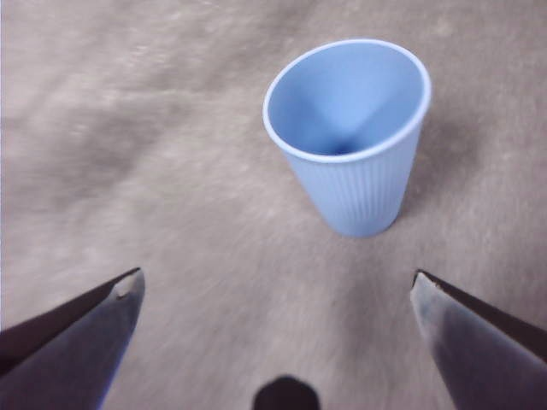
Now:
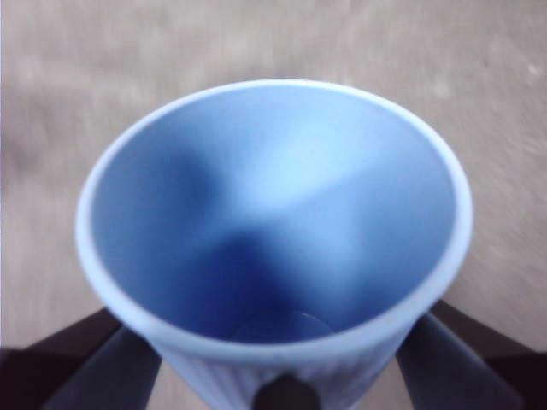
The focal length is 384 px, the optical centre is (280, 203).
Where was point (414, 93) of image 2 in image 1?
[418, 37]
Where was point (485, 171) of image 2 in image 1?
[490, 89]
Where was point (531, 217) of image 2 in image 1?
[535, 118]
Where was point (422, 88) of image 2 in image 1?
[426, 31]
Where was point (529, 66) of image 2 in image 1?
out of view
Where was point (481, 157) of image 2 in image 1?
[485, 78]
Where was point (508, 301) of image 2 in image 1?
[517, 191]
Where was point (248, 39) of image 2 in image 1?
[269, 29]
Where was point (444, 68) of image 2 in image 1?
[444, 9]
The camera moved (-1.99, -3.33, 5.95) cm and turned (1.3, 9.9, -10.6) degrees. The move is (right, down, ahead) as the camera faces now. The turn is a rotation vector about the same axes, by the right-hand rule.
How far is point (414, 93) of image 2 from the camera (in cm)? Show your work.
Same point in image 1: (418, 37)
Lens distortion: small
Corrected for the turn = (418, 37) rotated by (-1.3, -9.9, 10.6) degrees = (372, 76)
Shift in x = 372 - 414 = -42 px
Pixels from centre = 372 - 280 = 92 px
Depth = (focal length * move right - pixels from centre * move ahead) / shift = (384 * (-1.99) - 92 * 5.95) / (-42) = (-764.16 - 547.4) / (-42) = -1311.56 / (-42) = 31.2 cm
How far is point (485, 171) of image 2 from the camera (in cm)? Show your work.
Same point in image 1: (490, 89)
Lens distortion: small
Corrected for the turn = (490, 89) rotated by (-1.3, -9.9, 10.6) degrees = (425, 138)
Shift in x = 425 - 485 = -60 px
Pixels from centre = 425 - 280 = 145 px
Depth = (focal length * move right - pixels from centre * move ahead) / shift = (384 * (-1.99) - 145 * 5.95) / (-60) = (-764.16 - 862.75) / (-60) = -1626.91 / (-60) = 27.1 cm
